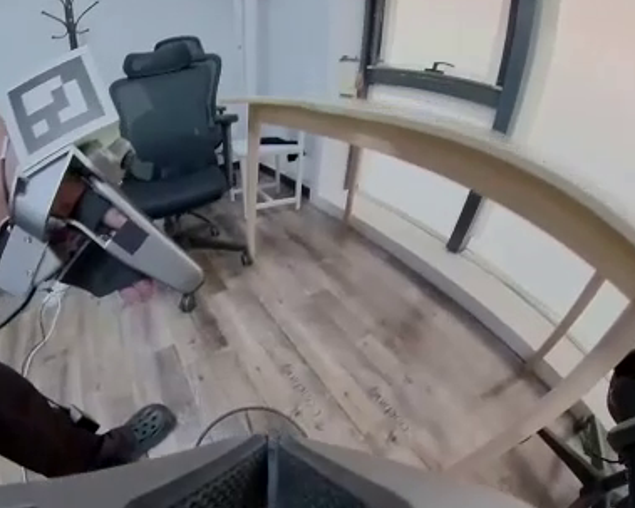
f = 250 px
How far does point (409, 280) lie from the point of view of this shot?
approx. 51.3 inches
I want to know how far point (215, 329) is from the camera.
approx. 35.0 inches
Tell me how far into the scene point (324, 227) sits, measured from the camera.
approx. 66.3 inches
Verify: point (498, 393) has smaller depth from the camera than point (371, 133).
no
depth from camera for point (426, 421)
approx. 26.9 inches
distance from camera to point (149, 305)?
approx. 37.1 inches
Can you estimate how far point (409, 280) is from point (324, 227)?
approx. 25.6 inches
